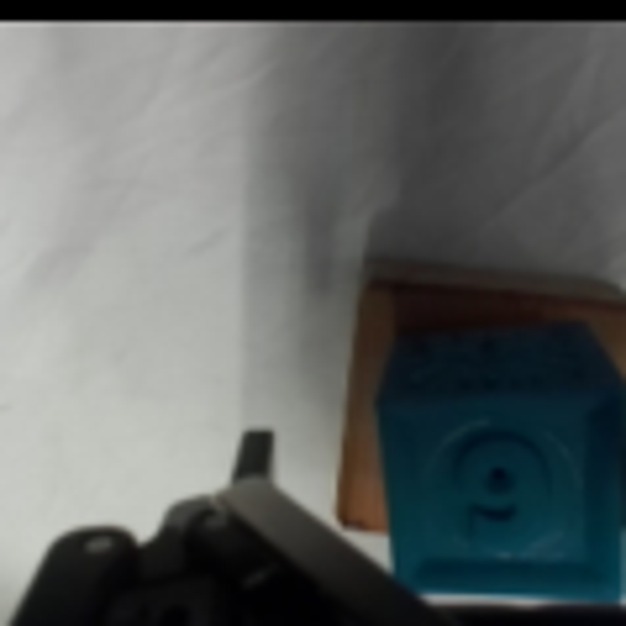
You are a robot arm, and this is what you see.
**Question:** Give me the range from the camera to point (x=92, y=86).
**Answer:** The distance from the camera to point (x=92, y=86) is 220 mm.

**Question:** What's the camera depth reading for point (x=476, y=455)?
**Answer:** Point (x=476, y=455) appears at a camera distance of 137 mm.

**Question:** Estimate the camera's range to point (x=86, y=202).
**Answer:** The distance from the camera to point (x=86, y=202) comes out to 229 mm.

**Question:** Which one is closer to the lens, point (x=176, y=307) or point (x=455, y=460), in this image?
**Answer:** The nearer to the camera, of point (x=176, y=307) and point (x=455, y=460), is point (x=455, y=460).

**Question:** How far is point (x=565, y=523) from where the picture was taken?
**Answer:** The depth of point (x=565, y=523) is 138 mm.

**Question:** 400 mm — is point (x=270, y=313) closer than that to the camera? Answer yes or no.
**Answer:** Yes.

